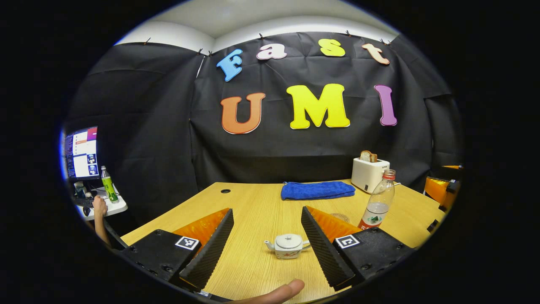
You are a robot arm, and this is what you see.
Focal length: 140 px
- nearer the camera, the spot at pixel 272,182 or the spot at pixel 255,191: spot at pixel 255,191
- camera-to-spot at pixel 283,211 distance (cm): 45.3
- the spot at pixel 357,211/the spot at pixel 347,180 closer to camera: spot at pixel 357,211
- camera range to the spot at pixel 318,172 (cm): 71.1
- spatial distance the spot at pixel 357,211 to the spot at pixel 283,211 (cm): 27.7
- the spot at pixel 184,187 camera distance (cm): 78.8
